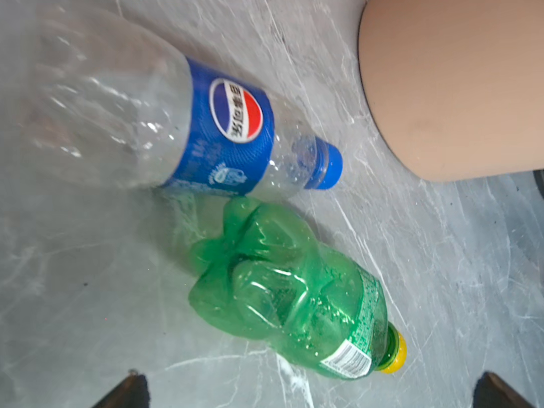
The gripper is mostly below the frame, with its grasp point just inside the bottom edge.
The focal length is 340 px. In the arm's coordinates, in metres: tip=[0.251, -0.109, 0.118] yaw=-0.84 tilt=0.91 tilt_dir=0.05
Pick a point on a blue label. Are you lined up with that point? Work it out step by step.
Blue label: at (230, 139)
Spot straight below the gripper: (178, 340)
Offset right in the picture ≈ -0.005 m (measured in the arm's xy plane; from this camera angle, the point appears right of the landing spot)
Offset up in the picture ≈ 0.083 m
Picture right, in the arm's axes = (cos(yaw), sin(yaw)) = (cos(-0.84), sin(-0.84)) = (0.667, -0.745)
Picture up, in the arm's axes = (-sin(yaw), cos(yaw)) = (0.745, 0.667)
Move = offset right · picture right + offset up · picture up = -0.005 · (0.667, -0.745) + 0.083 · (0.745, 0.667) = (0.059, 0.059) m
Target = tip + move = (0.251, -0.109) + (0.059, 0.059) = (0.310, -0.050) m
Length of the move = √(0.059² + 0.059²) = 0.083 m
Lined up (within 0.02 m)? 0.083 ≥ 0.02, so no
